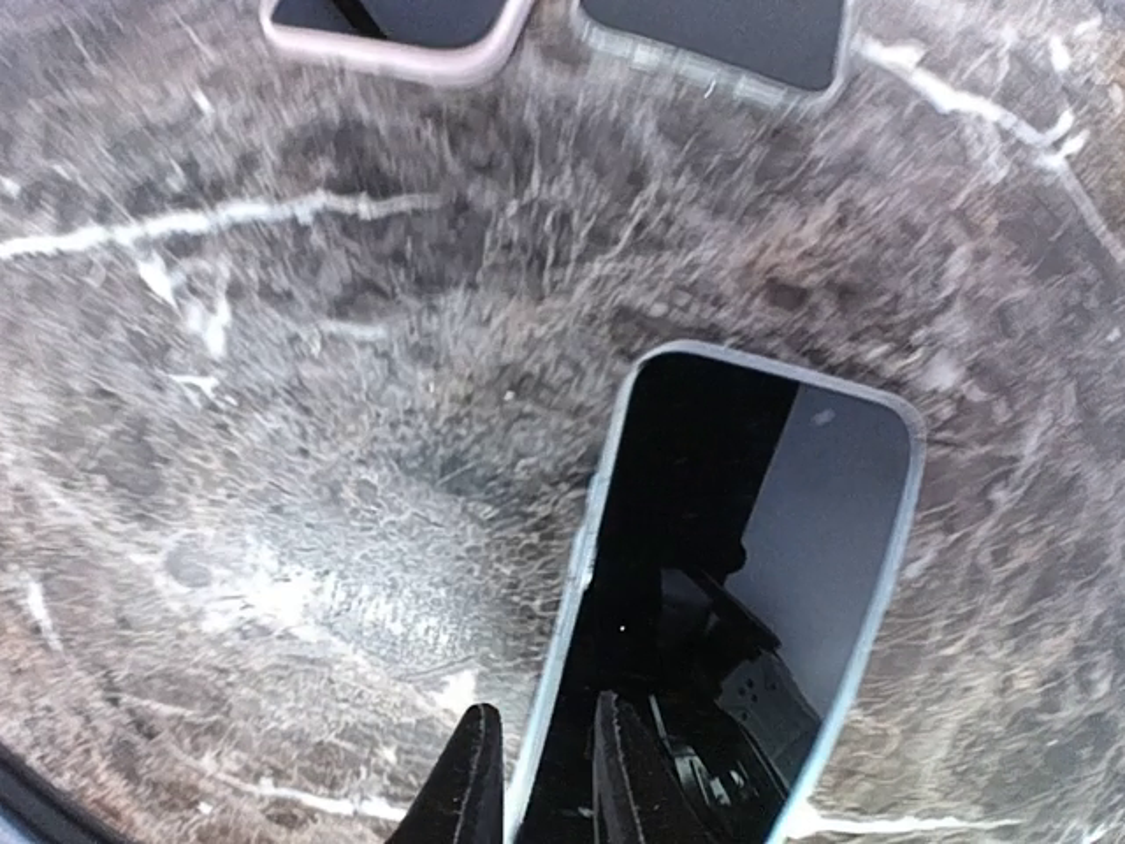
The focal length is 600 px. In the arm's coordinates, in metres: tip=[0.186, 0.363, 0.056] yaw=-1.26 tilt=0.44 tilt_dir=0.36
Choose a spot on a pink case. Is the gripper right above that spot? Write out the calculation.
Pink case: pixel (466, 65)
Where the gripper would land: (553, 637)
Error right in the picture ≈ -0.020 m
Error up in the picture ≈ 0.141 m
Picture right, in the arm's axes = (cos(yaw), sin(yaw)) = (cos(-1.26), sin(-1.26)) = (0.306, -0.952)
Picture up, in the arm's axes = (-sin(yaw), cos(yaw)) = (0.952, 0.306)
Move = error right * picture right + error up * picture up = -0.020 * (0.306, -0.952) + 0.141 * (0.952, 0.306) = (0.128, 0.062) m
Target = tip + move = (0.186, 0.363) + (0.128, 0.062) = (0.314, 0.425) m
Length of the move = sqrt(0.128^2 + 0.062^2) = 0.142 m
Lined up (within 0.02 m)? 0.142 >= 0.02, so no
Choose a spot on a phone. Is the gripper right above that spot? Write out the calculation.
Phone: pixel (440, 43)
Where the gripper would land: (553, 637)
Error right in the picture ≈ -0.027 m
Error up in the picture ≈ 0.147 m
Picture right, in the arm's axes = (cos(yaw), sin(yaw)) = (cos(-1.26), sin(-1.26)) = (0.306, -0.952)
Picture up, in the arm's axes = (-sin(yaw), cos(yaw)) = (0.952, 0.306)
Move = error right * picture right + error up * picture up = -0.027 * (0.306, -0.952) + 0.147 * (0.952, 0.306) = (0.132, 0.071) m
Target = tip + move = (0.186, 0.363) + (0.132, 0.071) = (0.318, 0.434) m
Length of the move = sqrt(0.132^2 + 0.071^2) = 0.150 m
Lined up (within 0.02 m)? 0.150 >= 0.02, so no
